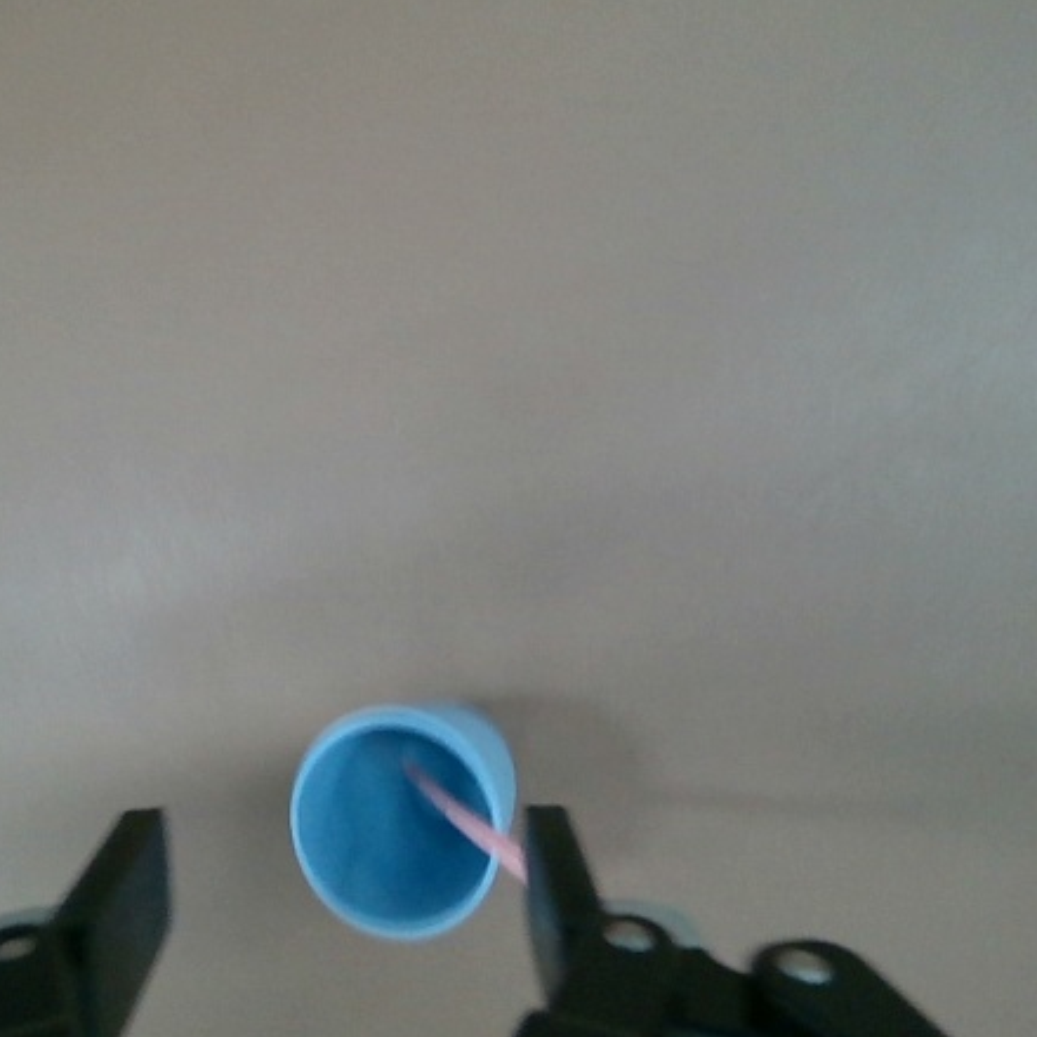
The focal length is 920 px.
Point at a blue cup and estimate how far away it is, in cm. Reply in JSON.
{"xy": [385, 861], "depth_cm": 36.9}
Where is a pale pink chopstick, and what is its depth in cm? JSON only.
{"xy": [489, 840], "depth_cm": 31.8}
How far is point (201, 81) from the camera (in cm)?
47.1
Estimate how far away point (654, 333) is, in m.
0.408
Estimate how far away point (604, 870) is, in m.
0.401
